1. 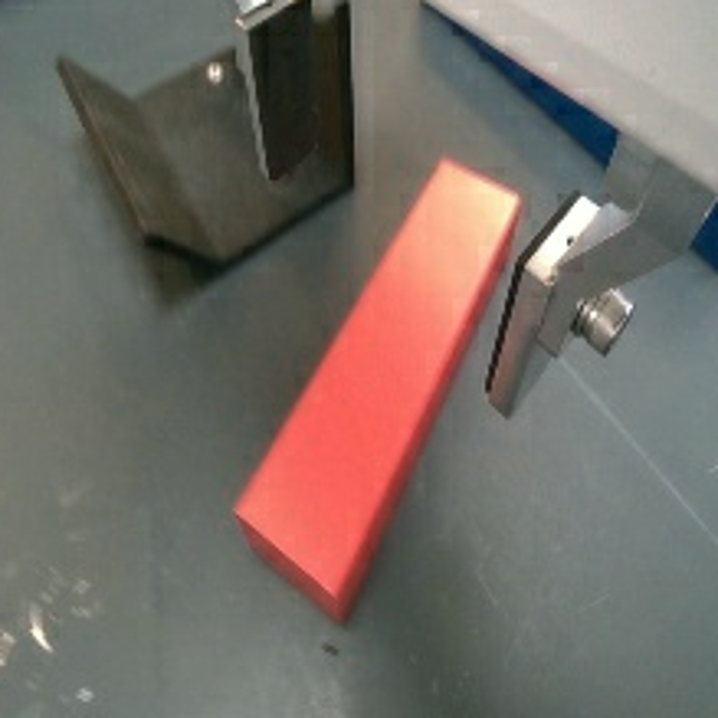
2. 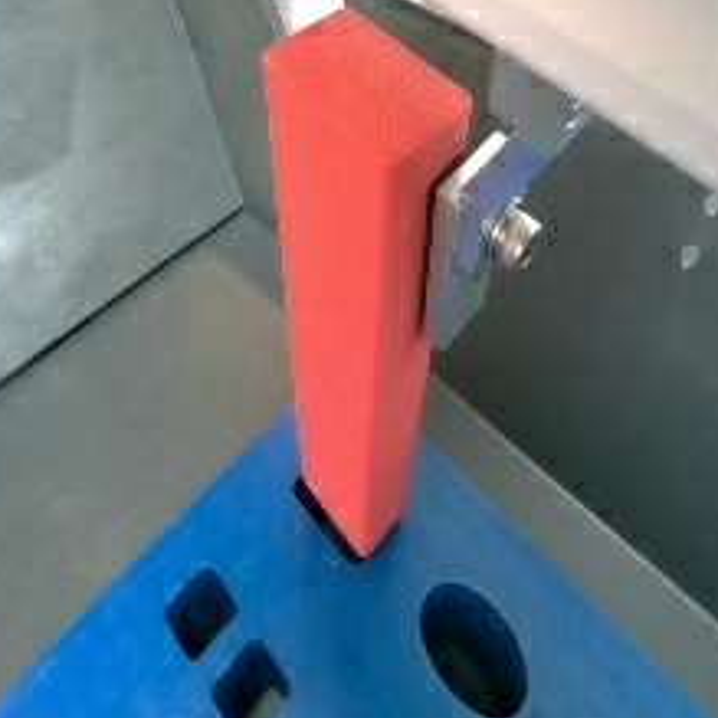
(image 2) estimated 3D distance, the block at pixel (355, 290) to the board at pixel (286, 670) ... 12.7 centimetres.
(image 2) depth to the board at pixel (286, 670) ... 19.6 centimetres.
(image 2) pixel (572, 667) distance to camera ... 19.5 centimetres.
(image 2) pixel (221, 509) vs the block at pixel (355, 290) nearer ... The block at pixel (355, 290).
